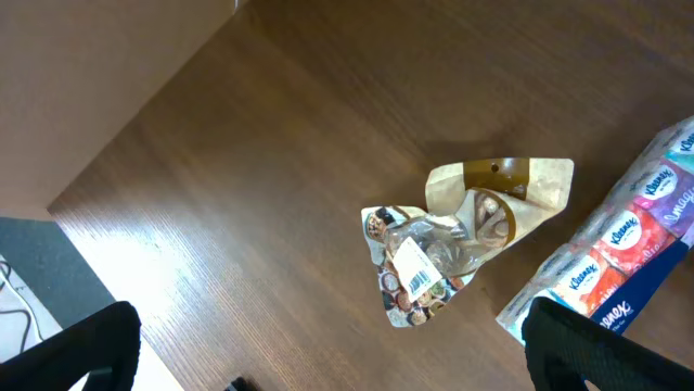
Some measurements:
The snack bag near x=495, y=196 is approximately 106 mm in width.
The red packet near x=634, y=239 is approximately 55 mm in width.
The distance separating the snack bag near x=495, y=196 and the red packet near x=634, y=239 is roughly 123 mm.
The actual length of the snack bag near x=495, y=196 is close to 205 mm.
